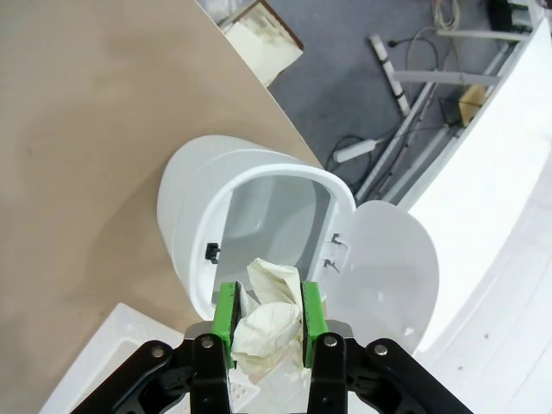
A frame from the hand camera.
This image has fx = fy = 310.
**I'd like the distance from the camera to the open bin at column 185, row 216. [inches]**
7.8 inches.

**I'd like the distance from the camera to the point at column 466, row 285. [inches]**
32.3 inches.

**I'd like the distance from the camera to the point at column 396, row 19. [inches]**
55.6 inches.

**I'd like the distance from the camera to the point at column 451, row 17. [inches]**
62.5 inches.

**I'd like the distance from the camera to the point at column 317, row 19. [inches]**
47.9 inches.

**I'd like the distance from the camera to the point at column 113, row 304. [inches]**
12.2 inches.

